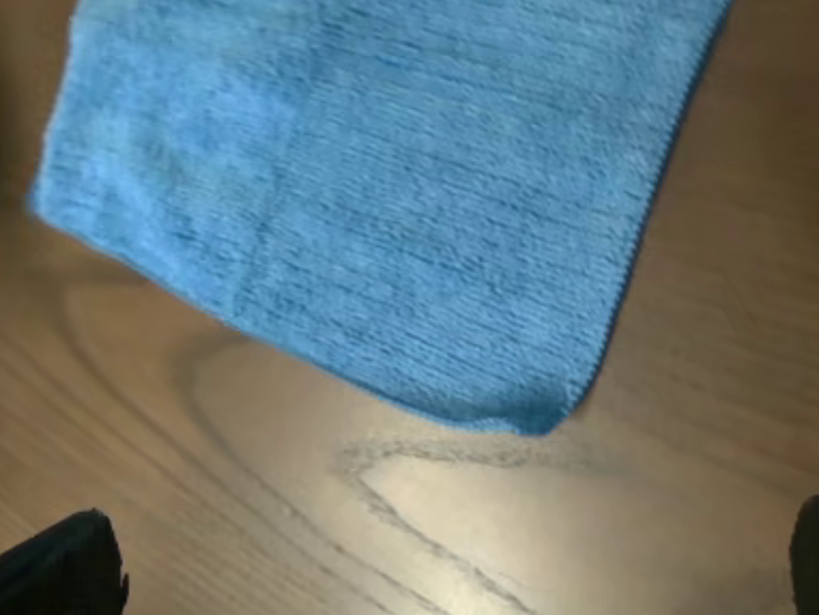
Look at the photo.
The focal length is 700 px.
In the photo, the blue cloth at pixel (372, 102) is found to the left of the gripper.
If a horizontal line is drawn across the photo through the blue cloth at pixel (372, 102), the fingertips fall below it.
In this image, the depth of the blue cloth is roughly 27 centimeters.
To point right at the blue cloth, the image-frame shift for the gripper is up.
